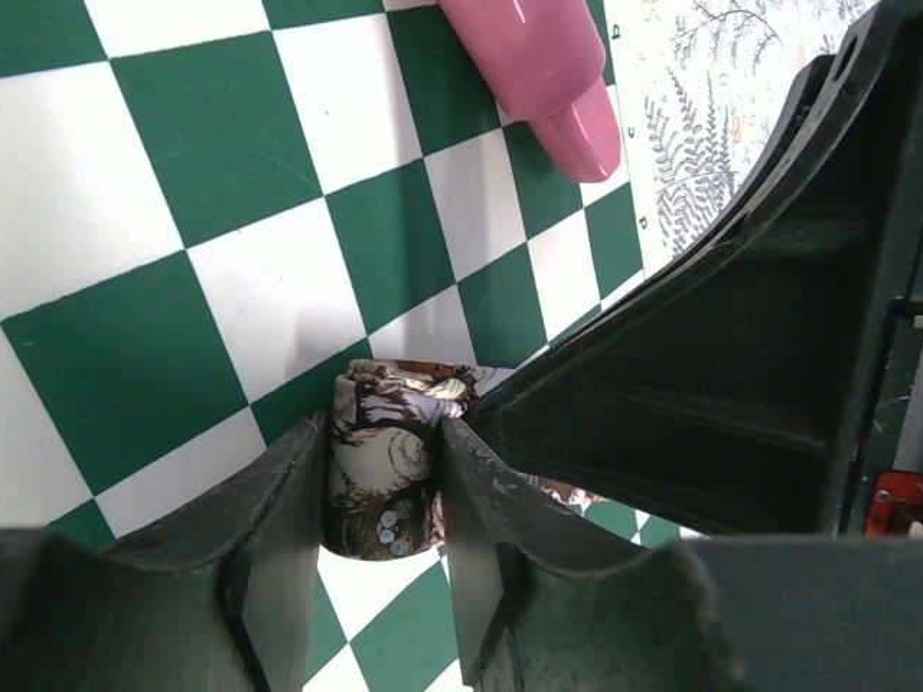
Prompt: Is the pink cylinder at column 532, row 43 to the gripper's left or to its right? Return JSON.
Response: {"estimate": "right"}

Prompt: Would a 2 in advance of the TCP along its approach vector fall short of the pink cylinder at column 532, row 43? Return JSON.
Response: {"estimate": true}

